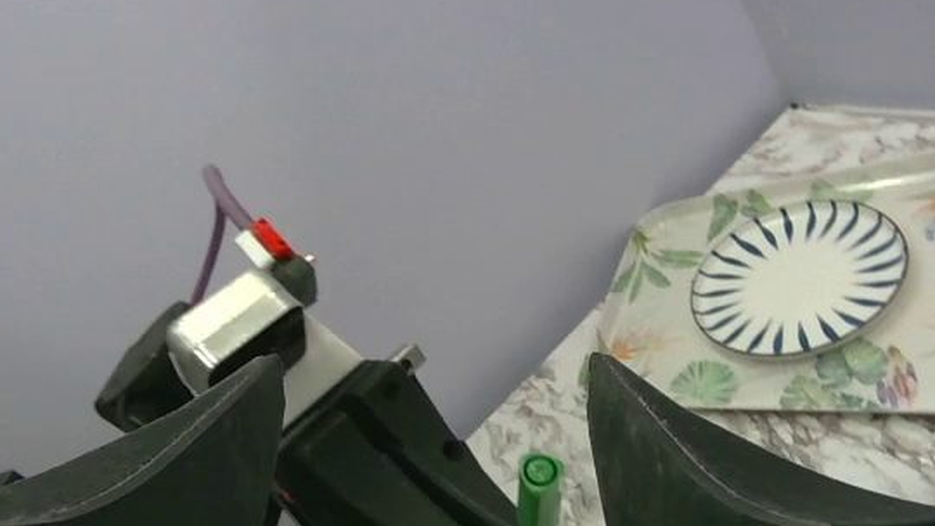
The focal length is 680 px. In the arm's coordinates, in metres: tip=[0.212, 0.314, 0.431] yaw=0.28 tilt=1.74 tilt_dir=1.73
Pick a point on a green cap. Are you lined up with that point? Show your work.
Green cap: at (548, 513)
Where the gripper would land if lowered vertically: below the picture
Offset right in the picture ≈ -0.018 m
Offset up in the picture ≈ 0.010 m
Picture right, in the arm's axes = (cos(yaw), sin(yaw)) = (cos(0.28), sin(0.28)) = (0.961, 0.276)
Picture up, in the arm's axes = (-sin(yaw), cos(yaw)) = (-0.276, 0.961)
Move = offset right × picture right + offset up × picture up = -0.018 × (0.961, 0.276) + 0.010 × (-0.276, 0.961) = (-0.020, 0.005) m
Target = tip + move = (0.212, 0.314) + (-0.020, 0.005) = (0.192, 0.319) m
Length of the move = √((-0.020)² + 0.005²) = 0.021 m
Lined up (within 0.02 m)? 0.021 ≥ 0.02, so no
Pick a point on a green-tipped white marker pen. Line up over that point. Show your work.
Green-tipped white marker pen: at (532, 469)
Where the gripper would land if lowered vertically: below the picture
Offset right in the picture ≈ -0.009 m
Offset up in the picture ≈ 0.010 m
Picture right, in the arm's axes = (cos(yaw), sin(yaw)) = (cos(0.28), sin(0.28)) = (0.961, 0.276)
Picture up, in the arm's axes = (-sin(yaw), cos(yaw)) = (-0.276, 0.961)
Move = offset right × picture right + offset up × picture up = -0.009 × (0.961, 0.276) + 0.010 × (-0.276, 0.961) = (-0.011, 0.007) m
Target = tip + move = (0.212, 0.314) + (-0.011, 0.007) = (0.201, 0.321) m
Length of the move = √((-0.011)² + 0.007²) = 0.013 m
Lined up before the move (within 0.02 m)? 0.013 < 0.02, so yes
